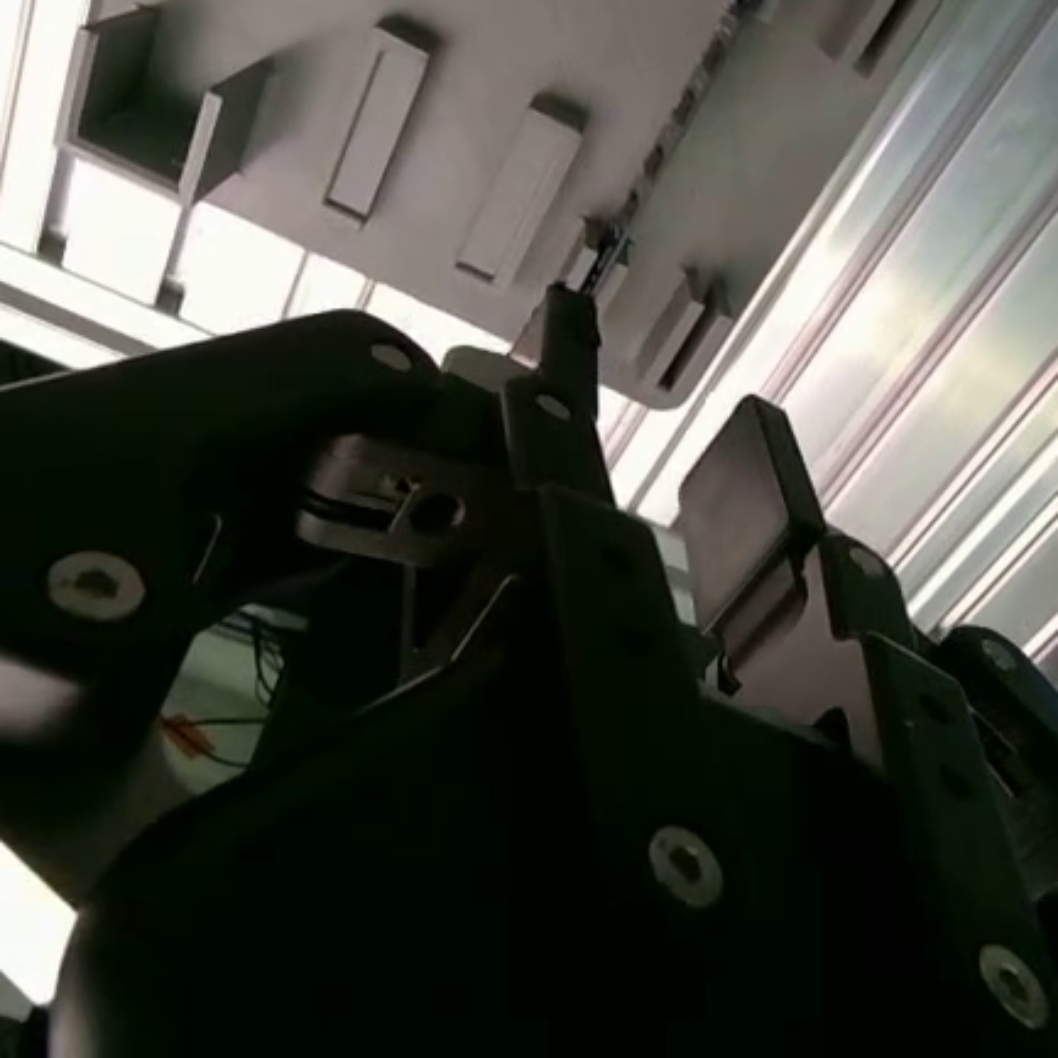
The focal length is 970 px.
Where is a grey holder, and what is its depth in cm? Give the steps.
Position in the image: (128, 126)
Edges: (71, 62), (248, 139)
Apparent size = sqrt((248 - 71)^2 + (139 - 62)^2) = 193 px
Physical size ≈ 4.9 cm
Depth = focal length * physical size / apparent size = 970 * 4.9 / 193 = 24.6 cm
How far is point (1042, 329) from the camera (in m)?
0.323
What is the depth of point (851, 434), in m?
0.347
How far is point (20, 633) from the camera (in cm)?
6.4
